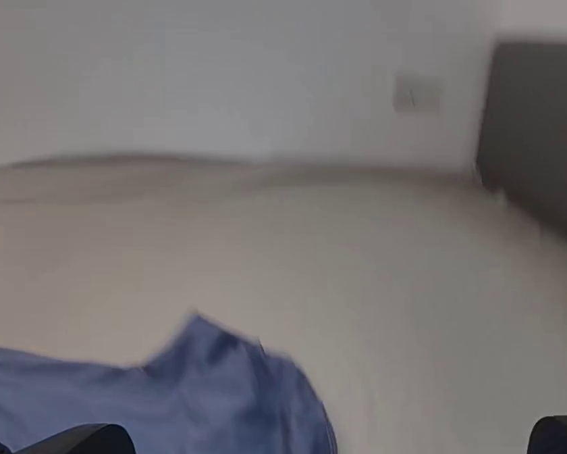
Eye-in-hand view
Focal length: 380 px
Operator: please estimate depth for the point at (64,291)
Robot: Around 54.7 cm
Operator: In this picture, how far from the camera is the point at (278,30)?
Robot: Around 109.6 cm
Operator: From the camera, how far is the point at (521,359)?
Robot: Around 43.0 cm
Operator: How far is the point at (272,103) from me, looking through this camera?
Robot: Around 119.4 cm
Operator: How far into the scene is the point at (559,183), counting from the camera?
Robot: Around 83.1 cm
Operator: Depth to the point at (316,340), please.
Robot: Around 47.6 cm
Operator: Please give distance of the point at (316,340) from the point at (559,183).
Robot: Around 80.9 cm
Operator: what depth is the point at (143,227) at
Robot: Around 74.9 cm
